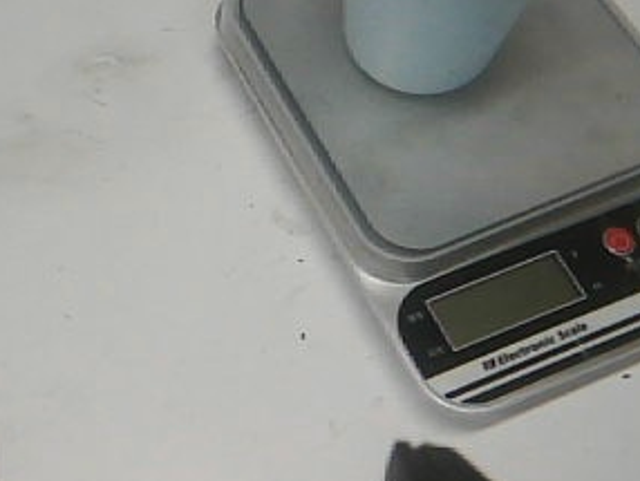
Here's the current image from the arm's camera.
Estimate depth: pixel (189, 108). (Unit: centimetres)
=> Around 45.0 centimetres.
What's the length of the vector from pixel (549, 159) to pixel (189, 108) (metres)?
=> Around 0.144 metres.
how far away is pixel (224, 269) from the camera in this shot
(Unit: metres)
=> Around 0.414 metres.
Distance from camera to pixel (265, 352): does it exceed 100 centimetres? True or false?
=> False.
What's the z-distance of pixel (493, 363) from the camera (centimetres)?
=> Around 38.4 centimetres.
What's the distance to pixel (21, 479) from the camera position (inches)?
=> Around 14.3 inches.
